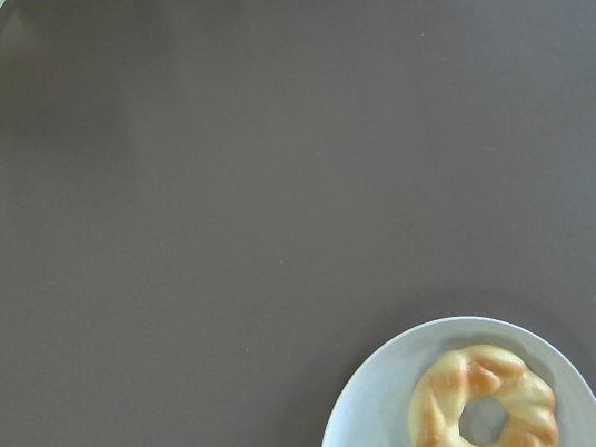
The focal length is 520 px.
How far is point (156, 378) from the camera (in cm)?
34.9
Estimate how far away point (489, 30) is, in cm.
40.0
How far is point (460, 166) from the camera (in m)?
0.387
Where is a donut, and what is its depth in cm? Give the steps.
Pixel: (479, 371)
Endpoints: (410, 403), (555, 403)
Span in the image = 555 - 410 = 145 px
True span: about 10.1 cm
Depth = focal length * true span / span in the image = 520 * 10.1 / 145 = 36.2 cm
